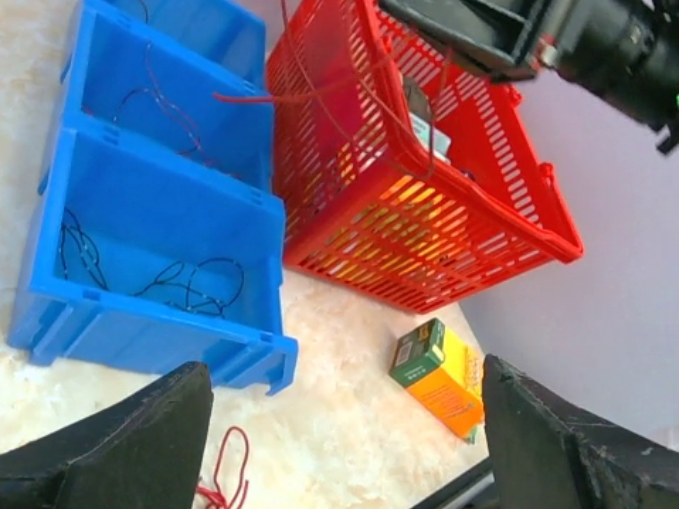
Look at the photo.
With respect to the fingers, the blue bin located at x=152, y=268 is located on the left.
Along the tool axis, the blue bin located at x=152, y=268 sits beyond the tool tip by 281 mm.
